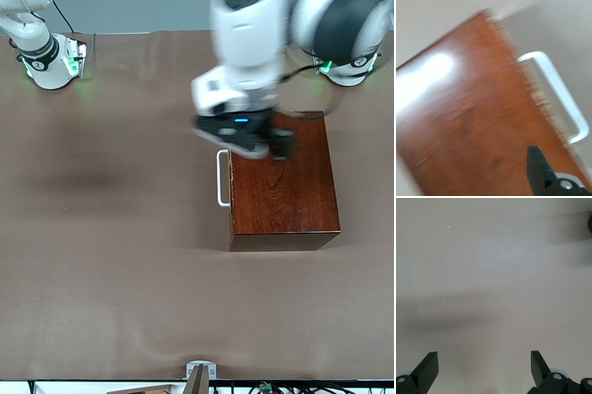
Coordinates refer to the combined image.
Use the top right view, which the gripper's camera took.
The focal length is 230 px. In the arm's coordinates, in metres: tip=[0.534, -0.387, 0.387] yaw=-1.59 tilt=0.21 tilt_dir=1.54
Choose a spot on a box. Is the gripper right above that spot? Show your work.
Box: at (460, 122)
Going straight down, the gripper lands at: (491, 101)
Offset right in the image ≈ -0.049 m
Offset up in the image ≈ -0.034 m
Image right, in the arm's axes = (cos(yaw), sin(yaw)) = (cos(-1.59), sin(-1.59)) = (-0.019, -1.000)
Image up, in the arm's axes = (-sin(yaw), cos(yaw)) = (1.000, -0.019)
Move = offset right * image right + offset up * image up = -0.049 * (-0.019, -1.000) + (-0.034) * (1.000, -0.019) = (-0.033, 0.050) m
Goal = tip + move = (0.534, -0.387) + (-0.033, 0.050) = (0.501, -0.337) m
Distance to move = sqrt((-0.033)^2 + 0.050^2) = 0.060 m
Lined up (within 0.02 m)? 0.060 >= 0.02, so no
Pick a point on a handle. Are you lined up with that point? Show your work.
Handle: at (561, 100)
Going straight down, the gripper lands at: (491, 101)
Offset right in the image ≈ 0.131 m
Offset up in the image ≈ -0.042 m
Image right, in the arm's axes = (cos(yaw), sin(yaw)) = (cos(-1.59), sin(-1.59)) = (-0.019, -1.000)
Image up, in the arm's axes = (-sin(yaw), cos(yaw)) = (1.000, -0.019)
Move = offset right * image right + offset up * image up = 0.131 * (-0.019, -1.000) + (-0.042) * (1.000, -0.019) = (-0.044, -0.130) m
Goal = tip + move = (0.534, -0.387) + (-0.044, -0.130) = (0.490, -0.517) m
Distance to move = sqrt((-0.044)^2 + (-0.130)^2) = 0.137 m
Lined up (within 0.02 m)? 0.137 >= 0.02, so no
